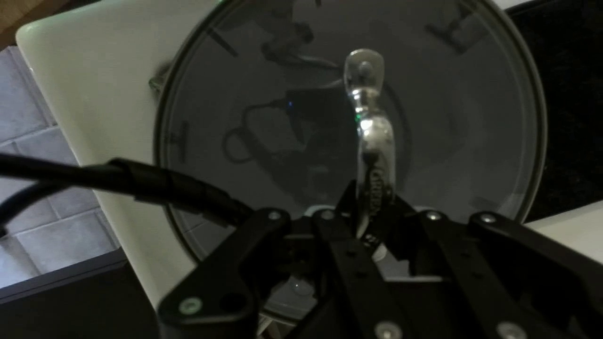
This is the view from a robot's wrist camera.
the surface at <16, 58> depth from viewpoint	105 cm
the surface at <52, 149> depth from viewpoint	115 cm
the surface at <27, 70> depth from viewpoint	106 cm
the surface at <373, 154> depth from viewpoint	14 cm
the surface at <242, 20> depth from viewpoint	18 cm
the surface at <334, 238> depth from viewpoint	11 cm
